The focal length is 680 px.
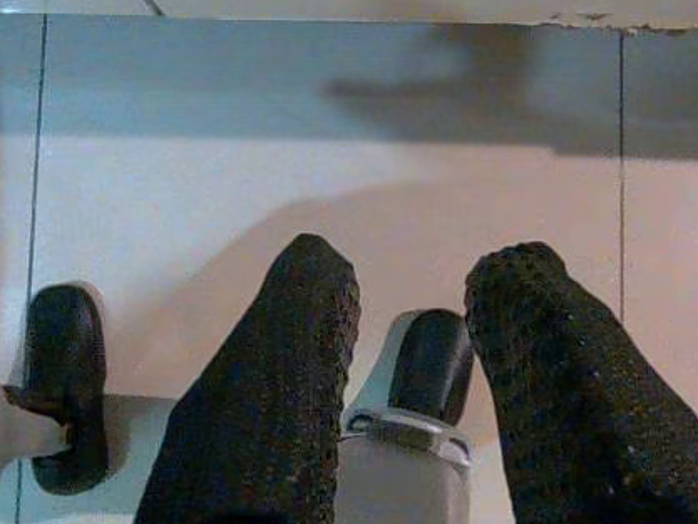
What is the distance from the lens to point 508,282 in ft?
0.29

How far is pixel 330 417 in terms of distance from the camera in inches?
2.94

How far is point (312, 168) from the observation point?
0.66 m

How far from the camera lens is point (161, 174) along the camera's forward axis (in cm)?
66.7

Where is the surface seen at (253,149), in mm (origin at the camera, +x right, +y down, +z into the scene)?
(-94, -110, 662)

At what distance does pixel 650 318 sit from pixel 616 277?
0.05 m

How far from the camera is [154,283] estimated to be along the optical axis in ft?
2.20

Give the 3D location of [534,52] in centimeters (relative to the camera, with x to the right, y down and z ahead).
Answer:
(18.1, -20.4, 64.1)

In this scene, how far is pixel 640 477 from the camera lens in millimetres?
61

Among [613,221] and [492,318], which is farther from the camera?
[613,221]

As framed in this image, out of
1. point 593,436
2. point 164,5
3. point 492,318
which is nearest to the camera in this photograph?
point 593,436

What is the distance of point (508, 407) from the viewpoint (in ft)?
0.29

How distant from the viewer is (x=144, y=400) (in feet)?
2.20

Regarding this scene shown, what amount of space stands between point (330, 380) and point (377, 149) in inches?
23.28

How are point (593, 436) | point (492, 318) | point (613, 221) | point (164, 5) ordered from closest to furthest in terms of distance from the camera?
point (593, 436), point (492, 318), point (164, 5), point (613, 221)

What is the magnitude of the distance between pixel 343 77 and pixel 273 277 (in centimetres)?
58.9

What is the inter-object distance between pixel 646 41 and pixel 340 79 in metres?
0.30

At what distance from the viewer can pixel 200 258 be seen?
0.67 meters

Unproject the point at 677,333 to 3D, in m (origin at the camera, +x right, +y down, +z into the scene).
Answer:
(0.317, 0.070, 0.646)

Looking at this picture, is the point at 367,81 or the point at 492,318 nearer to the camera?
the point at 492,318

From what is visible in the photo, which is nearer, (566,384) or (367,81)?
(566,384)

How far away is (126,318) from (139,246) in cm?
7.1
